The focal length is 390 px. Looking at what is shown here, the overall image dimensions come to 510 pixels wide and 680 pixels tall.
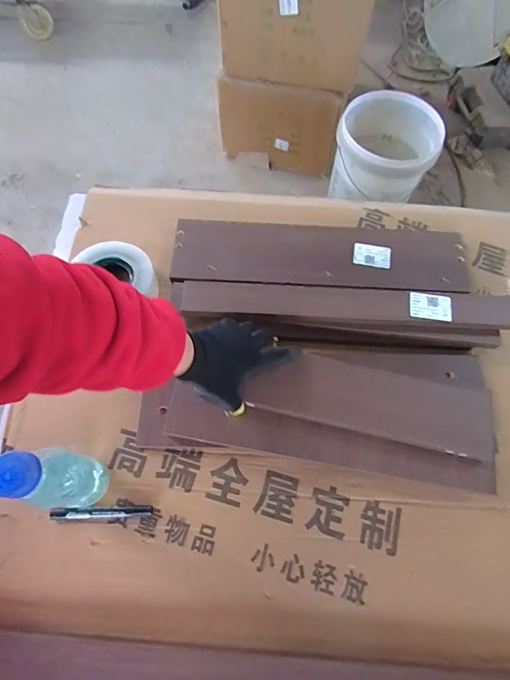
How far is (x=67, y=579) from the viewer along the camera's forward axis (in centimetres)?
47.8

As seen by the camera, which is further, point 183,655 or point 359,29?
point 359,29

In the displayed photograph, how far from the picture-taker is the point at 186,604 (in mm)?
468

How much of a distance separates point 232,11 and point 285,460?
4.175 feet

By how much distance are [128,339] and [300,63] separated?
1296 mm

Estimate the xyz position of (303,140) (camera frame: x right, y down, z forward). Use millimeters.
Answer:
(180, -742, 1448)

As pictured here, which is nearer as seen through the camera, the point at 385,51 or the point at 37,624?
the point at 37,624

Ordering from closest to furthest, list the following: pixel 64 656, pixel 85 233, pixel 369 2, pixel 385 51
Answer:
pixel 64 656 → pixel 85 233 → pixel 369 2 → pixel 385 51

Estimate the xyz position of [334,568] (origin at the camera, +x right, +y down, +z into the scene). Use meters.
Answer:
(0.100, 0.289, 0.492)

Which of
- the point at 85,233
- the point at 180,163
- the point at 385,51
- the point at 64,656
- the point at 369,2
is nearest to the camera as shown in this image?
the point at 64,656

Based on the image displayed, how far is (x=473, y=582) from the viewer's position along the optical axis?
48.8 centimetres

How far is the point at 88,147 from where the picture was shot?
1.534 m

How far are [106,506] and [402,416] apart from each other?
41.0 centimetres

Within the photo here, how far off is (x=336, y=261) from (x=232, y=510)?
1.346 feet

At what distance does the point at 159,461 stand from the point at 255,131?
1.322 meters

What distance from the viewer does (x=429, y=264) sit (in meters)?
0.652

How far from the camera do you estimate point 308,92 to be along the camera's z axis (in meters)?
1.312

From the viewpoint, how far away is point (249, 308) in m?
0.574

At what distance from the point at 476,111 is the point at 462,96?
16.2 centimetres

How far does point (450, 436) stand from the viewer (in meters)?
0.509

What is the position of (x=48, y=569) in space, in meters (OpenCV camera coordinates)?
(-0.257, 0.285, 0.483)

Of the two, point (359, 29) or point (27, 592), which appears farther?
point (359, 29)

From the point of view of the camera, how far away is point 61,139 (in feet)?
5.039
